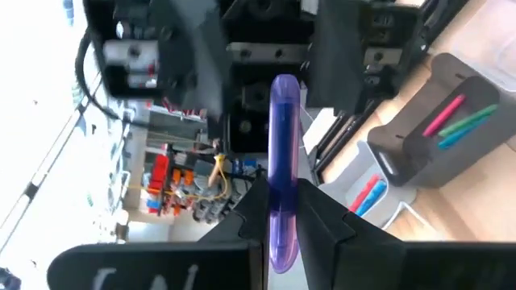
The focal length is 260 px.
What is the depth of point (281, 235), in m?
0.099
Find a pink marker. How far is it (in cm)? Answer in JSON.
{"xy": [452, 107], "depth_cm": 44.1}
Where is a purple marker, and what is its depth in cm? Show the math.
Pixel: (285, 93)
Edge pixels: (268, 173), (297, 174)
Size in the image = √((297 − 268)² + (174 − 173)²) = 29 px
Actual size ≈ 1.0 cm
Distance = focal length × actual size ÷ size in the image = 260 × 1.0 ÷ 29 = 9.0 cm
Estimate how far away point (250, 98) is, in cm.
17.3
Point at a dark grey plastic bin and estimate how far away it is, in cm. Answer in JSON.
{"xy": [404, 141], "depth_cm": 52.3}
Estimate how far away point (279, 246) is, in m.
0.101
